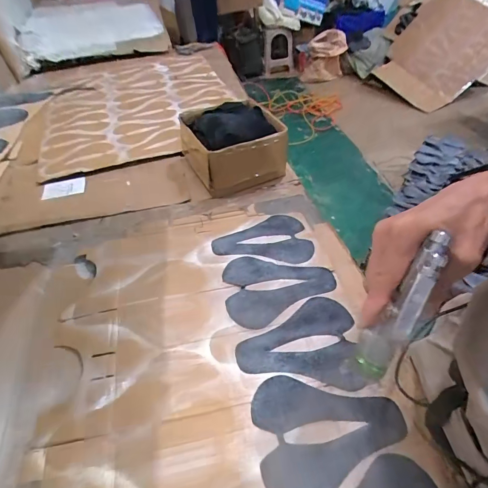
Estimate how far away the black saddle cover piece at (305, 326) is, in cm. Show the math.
Edge pixels: (236, 357), (365, 380)
Real span ≈ 25.0 cm
Apparent span = √((365 − 236)² + (380 − 357)²) = 131 px
Focal length ≈ 340 px
Distance from the camera = focal length × real span ÷ apparent span = 340 × 25.0 ÷ 131 = 64.9 cm
